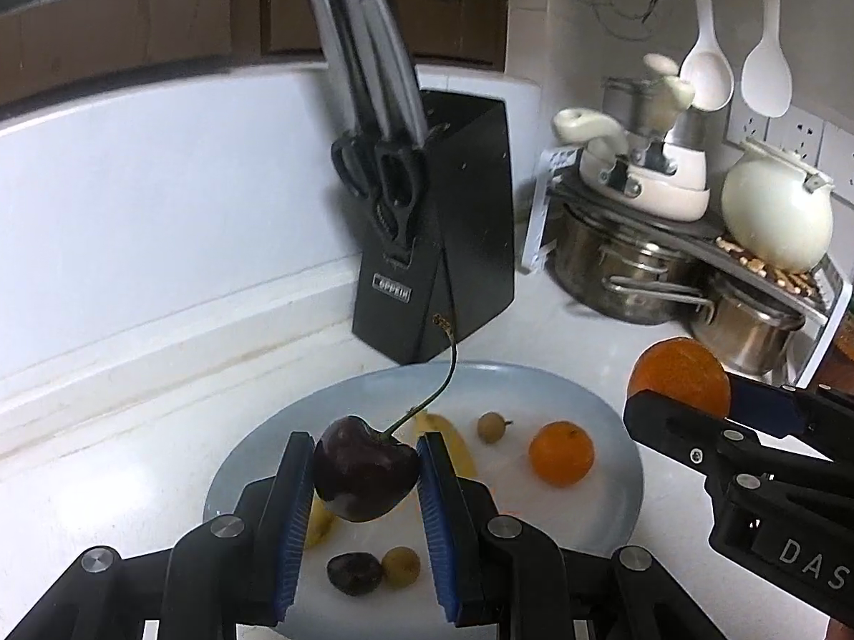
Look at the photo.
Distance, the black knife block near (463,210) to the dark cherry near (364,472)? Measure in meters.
0.273 m or so.

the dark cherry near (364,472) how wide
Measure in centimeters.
About 2.6 cm, judging by the image.

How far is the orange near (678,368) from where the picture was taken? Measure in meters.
I'd say 0.129 m.

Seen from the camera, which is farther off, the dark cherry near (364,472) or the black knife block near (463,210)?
That would be the black knife block.

